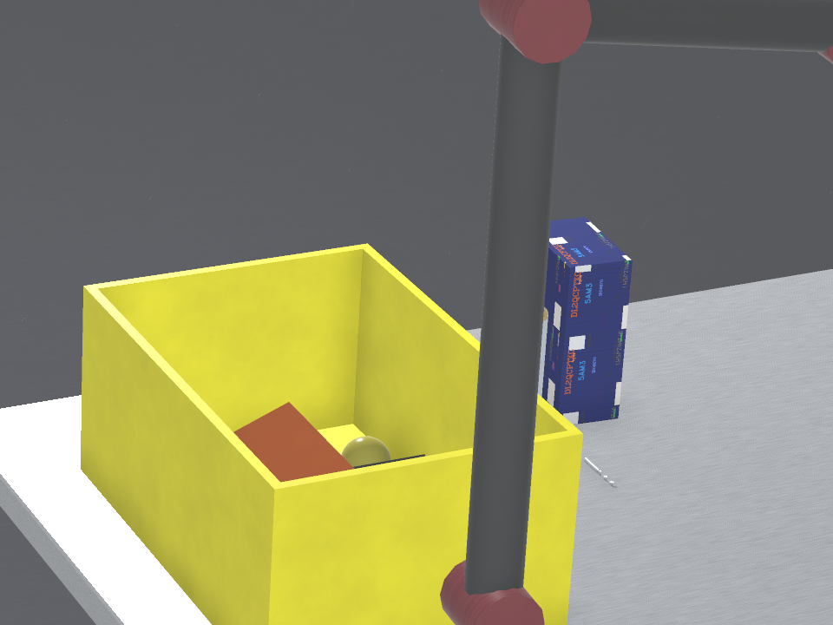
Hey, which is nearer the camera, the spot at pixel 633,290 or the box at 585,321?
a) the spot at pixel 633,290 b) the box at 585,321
b) the box at 585,321
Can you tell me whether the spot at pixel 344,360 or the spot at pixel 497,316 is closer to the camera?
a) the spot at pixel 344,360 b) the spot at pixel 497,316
b) the spot at pixel 497,316
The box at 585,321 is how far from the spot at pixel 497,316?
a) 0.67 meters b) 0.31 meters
a) 0.67 meters
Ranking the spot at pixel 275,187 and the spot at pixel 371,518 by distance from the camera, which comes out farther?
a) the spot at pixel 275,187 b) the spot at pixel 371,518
a) the spot at pixel 275,187
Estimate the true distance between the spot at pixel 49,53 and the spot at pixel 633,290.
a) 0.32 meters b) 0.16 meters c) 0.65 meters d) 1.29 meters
d) 1.29 meters
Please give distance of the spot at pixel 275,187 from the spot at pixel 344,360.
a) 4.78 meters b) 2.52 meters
b) 2.52 meters
